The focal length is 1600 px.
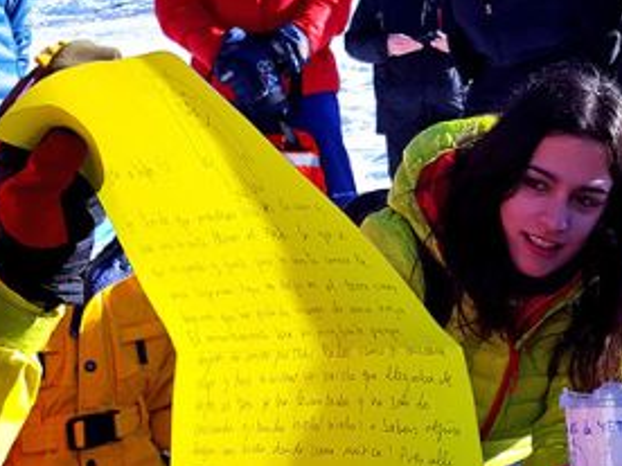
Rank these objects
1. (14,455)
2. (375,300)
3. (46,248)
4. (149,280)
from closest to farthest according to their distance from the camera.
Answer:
(375,300) < (149,280) < (46,248) < (14,455)

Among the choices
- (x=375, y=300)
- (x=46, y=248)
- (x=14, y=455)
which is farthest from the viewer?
(x=14, y=455)

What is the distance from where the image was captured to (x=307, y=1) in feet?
16.8

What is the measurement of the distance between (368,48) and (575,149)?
12.5 ft

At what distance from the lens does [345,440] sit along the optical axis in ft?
3.88

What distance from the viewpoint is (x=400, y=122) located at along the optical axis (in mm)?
6354

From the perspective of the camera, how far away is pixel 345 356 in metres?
1.18

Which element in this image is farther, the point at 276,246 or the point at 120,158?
the point at 120,158

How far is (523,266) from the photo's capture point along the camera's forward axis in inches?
104

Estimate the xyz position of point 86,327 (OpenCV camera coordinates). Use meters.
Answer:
(-0.36, 0.15, 2.59)

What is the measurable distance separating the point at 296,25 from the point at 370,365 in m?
3.88

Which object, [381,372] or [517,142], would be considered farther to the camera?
[517,142]

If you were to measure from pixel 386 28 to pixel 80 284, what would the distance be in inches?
177

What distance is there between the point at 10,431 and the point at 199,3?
3258mm

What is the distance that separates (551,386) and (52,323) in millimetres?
1012

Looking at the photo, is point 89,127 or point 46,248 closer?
point 89,127

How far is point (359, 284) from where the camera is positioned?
3.74 ft

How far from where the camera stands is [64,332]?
8.47 ft

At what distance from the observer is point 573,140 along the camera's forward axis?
105 inches

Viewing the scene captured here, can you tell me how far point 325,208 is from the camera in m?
1.13

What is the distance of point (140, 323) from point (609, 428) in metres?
0.94

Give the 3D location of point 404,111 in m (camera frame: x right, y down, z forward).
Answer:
(0.37, -0.48, 6.33)

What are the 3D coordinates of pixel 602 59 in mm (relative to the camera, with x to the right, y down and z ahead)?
(734, -436, 4008)
